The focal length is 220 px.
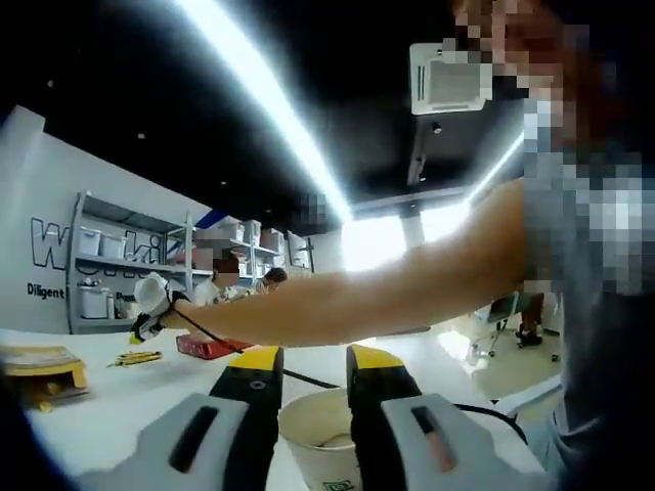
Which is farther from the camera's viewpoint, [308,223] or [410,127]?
[308,223]

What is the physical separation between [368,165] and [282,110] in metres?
2.059

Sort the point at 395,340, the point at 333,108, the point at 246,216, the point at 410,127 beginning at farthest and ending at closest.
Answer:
the point at 246,216 → the point at 410,127 → the point at 333,108 → the point at 395,340

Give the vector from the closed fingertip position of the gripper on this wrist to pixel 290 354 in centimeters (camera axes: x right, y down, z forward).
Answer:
(-8.2, 21.9, 37.4)

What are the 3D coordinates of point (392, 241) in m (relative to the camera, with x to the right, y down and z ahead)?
(1.598, -0.149, 4.818)

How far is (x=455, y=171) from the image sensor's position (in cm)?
367.2

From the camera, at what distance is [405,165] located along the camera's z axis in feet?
11.832

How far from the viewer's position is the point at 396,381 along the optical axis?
0.227 ft

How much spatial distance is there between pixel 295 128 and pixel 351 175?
1.864m

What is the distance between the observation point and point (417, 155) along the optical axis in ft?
10.503

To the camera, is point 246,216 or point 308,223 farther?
point 308,223

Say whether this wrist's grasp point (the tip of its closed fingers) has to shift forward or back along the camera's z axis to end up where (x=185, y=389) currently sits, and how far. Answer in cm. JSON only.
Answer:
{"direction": "forward", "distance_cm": 13.1}

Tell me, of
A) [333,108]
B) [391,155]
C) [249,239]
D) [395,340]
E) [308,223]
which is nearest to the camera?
[395,340]

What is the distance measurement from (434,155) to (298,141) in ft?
7.936

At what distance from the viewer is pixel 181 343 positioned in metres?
0.477

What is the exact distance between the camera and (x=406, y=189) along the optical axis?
446.0 cm

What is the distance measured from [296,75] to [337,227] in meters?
3.931

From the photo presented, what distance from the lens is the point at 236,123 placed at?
6.937 ft

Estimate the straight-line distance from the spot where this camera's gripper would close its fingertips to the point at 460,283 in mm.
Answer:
138

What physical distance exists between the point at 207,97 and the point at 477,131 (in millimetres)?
3725

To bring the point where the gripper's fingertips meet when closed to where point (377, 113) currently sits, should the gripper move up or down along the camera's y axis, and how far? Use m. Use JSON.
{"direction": "up", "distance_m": 1.784}

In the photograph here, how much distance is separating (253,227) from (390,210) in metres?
3.210

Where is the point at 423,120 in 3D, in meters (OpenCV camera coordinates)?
(1.363, -1.749, 2.337)

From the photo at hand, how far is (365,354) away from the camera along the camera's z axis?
3.62 inches

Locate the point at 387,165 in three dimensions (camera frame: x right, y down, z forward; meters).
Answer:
(1.159, -1.504, 3.587)

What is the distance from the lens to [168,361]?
1.258 feet
